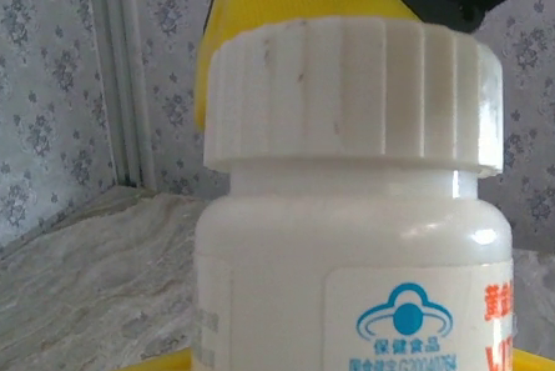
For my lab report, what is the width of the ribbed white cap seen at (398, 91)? about 0.6 inches
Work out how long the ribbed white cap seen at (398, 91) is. about 1.4 inches
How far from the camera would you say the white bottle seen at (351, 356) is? about 1.9 inches
